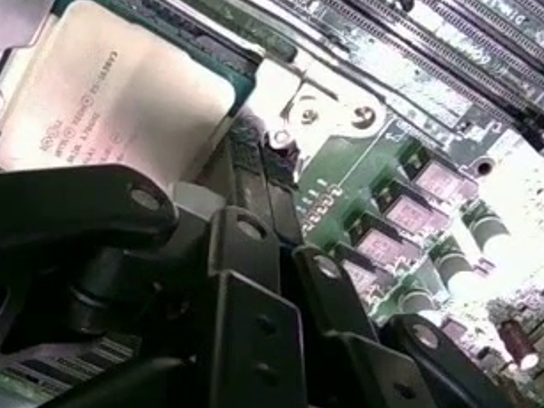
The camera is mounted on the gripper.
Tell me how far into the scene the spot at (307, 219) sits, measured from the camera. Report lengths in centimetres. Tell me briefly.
From where the picture was taken, the spot at (307, 219) is about 17.0 cm away.

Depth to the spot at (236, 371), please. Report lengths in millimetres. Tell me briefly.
The camera sees the spot at (236, 371) at a depth of 80 mm.

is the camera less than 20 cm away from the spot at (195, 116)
Yes

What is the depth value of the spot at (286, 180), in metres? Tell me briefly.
Seen from the camera, the spot at (286, 180) lies at a depth of 0.144 m.

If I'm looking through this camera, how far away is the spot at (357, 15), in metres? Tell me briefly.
The z-distance from the camera to the spot at (357, 15) is 0.145 m.

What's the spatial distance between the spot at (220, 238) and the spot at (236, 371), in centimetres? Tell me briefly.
Measured point to point, the spot at (220, 238) and the spot at (236, 371) are 3.3 cm apart.

